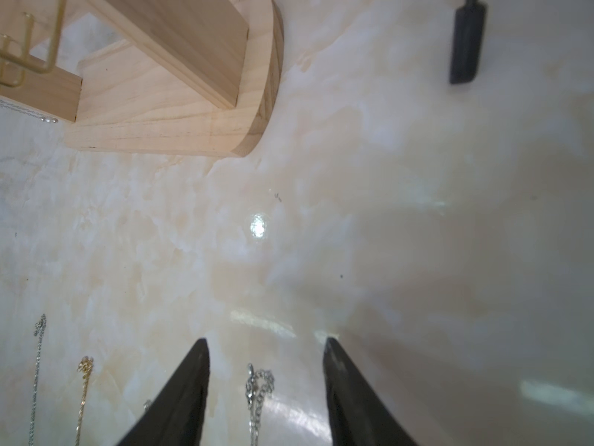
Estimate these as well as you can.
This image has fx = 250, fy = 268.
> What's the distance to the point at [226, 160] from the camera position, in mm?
146 mm
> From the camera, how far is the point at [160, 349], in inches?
6.3 in
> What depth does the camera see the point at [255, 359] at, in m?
0.129 m
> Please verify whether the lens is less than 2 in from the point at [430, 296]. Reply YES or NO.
NO
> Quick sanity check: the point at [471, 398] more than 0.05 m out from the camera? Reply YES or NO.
YES
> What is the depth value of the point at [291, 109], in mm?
129 mm
